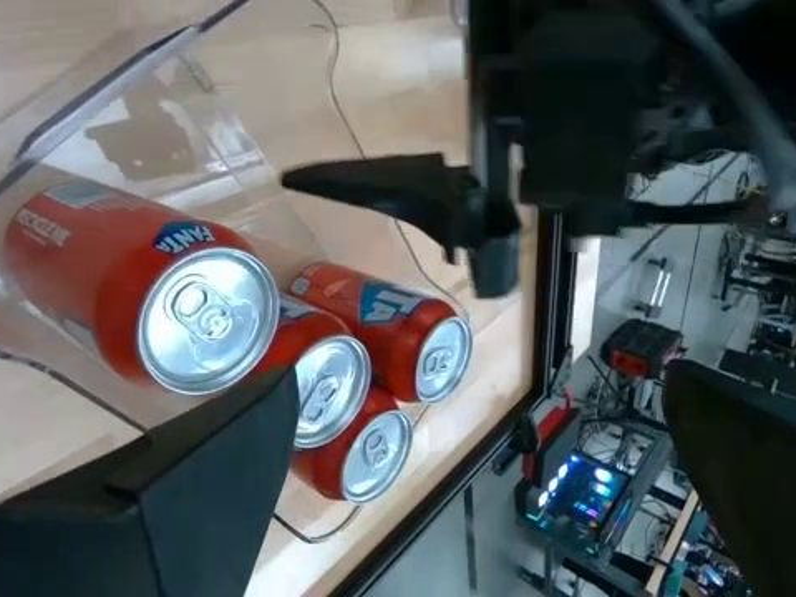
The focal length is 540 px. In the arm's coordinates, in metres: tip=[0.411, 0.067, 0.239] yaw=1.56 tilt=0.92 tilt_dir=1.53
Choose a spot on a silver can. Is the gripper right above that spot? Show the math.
Silver can: at (213, 304)
Spot straight below the gripper: (125, 255)
Offset right in the picture ~ 0.019 m
Offset up in the picture ~ -0.021 m
Picture right, in the arm's axes = (cos(yaw), sin(yaw)) = (cos(1.56), sin(1.56)) = (0.011, 1.000)
Picture up, in the arm's axes = (-sin(yaw), cos(yaw)) = (-1.000, 0.011)
Move = offset right * picture right + offset up * picture up = 0.019 * (0.011, 1.000) + (-0.021) * (-1.000, 0.011) = (0.021, 0.019) m
New position = tip + move = (0.411, 0.067) + (0.021, 0.019) = (0.432, 0.086) m
Length of the move = sqrt(0.021**2 + 0.019**2) = 0.028 m
Lined up (within 0.02 m)? 0.028 >= 0.02, so no
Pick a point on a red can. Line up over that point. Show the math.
Red can: at (352, 466)
Spot straight below the gripper: (125, 255)
Offset right in the picture ~ 0.082 m
Offset up in the picture ~ -0.135 m
Picture right, in the arm's axes = (cos(yaw), sin(yaw)) = (cos(1.56), sin(1.56)) = (0.011, 1.000)
Picture up, in the arm's axes = (-sin(yaw), cos(yaw)) = (-1.000, 0.011)
Move = offset right * picture right + offset up * picture up = 0.082 * (0.011, 1.000) + (-0.135) * (-1.000, 0.011) = (0.136, 0.081) m
New position = tip + move = (0.411, 0.067) + (0.136, 0.081) = (0.547, 0.148) m
Length of the move = sqrt(0.136**2 + 0.081**2) = 0.158 m
Already lined up (within 0.02 m)? 0.158 >= 0.02, so no
